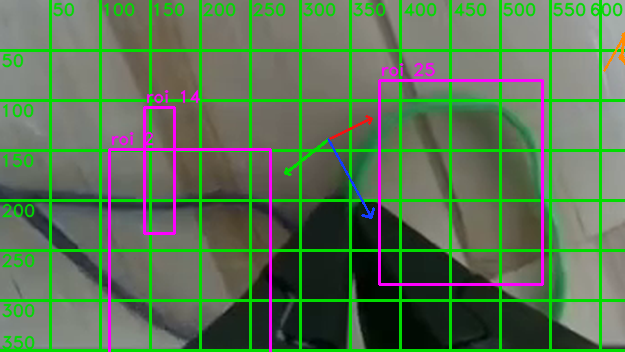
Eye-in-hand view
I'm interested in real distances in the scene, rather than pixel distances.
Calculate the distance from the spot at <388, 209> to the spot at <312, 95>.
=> 24 millimetres.
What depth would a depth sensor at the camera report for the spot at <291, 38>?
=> 103 millimetres.
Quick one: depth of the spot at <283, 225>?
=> 110 millimetres.
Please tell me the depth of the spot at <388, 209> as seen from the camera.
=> 102 millimetres.
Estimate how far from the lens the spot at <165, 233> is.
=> 109 millimetres.
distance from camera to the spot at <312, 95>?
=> 105 millimetres.
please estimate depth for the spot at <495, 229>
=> 114 millimetres.
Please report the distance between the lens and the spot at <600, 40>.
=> 107 millimetres.
